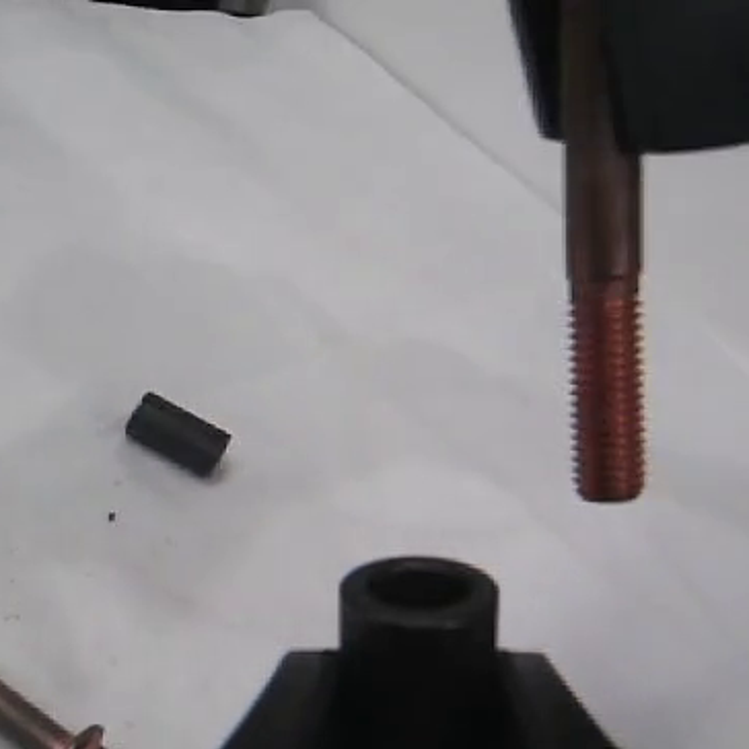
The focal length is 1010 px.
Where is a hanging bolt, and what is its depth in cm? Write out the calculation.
Pixel: (605, 350)
Edges: (567, 252), (641, 249)
Span in the image = sqrt((641 - 567)^2 + (252 - 249)^2) = 74 px
Physical span: about 1.1 cm
Depth = focal length * physical span / span in the image = 1010 * 1.1 / 74 = 15.0 cm
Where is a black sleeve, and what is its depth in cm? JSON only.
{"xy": [420, 682], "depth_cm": 10.2}
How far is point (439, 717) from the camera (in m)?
0.10
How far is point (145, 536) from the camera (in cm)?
32.1
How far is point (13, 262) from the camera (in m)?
0.39
